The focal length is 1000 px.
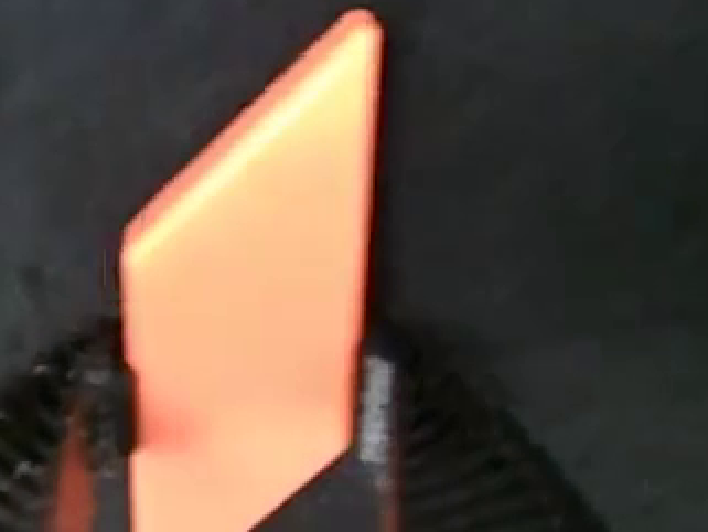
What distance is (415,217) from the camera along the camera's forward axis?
11.8cm

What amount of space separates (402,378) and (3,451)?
4.4 cm

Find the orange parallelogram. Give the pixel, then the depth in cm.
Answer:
(259,199), 10.7 cm

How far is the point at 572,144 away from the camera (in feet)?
0.38

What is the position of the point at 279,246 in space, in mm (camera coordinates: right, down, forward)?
(-8, -2, 111)

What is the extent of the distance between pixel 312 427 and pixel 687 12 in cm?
6.4

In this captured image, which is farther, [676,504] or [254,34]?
[676,504]

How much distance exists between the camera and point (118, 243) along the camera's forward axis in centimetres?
11.7

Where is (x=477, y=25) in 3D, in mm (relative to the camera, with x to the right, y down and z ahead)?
(13, -25, 107)

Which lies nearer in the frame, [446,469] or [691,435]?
[446,469]

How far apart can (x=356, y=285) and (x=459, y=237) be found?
0.046 ft

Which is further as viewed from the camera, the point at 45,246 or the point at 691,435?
the point at 691,435

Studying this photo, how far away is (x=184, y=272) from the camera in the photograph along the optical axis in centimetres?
11.1

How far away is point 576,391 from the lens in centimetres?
13.2

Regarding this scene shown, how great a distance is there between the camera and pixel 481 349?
0.420ft

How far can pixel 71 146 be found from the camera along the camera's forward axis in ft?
0.36

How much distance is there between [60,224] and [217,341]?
0.02m

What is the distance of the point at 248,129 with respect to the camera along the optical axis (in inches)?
4.16
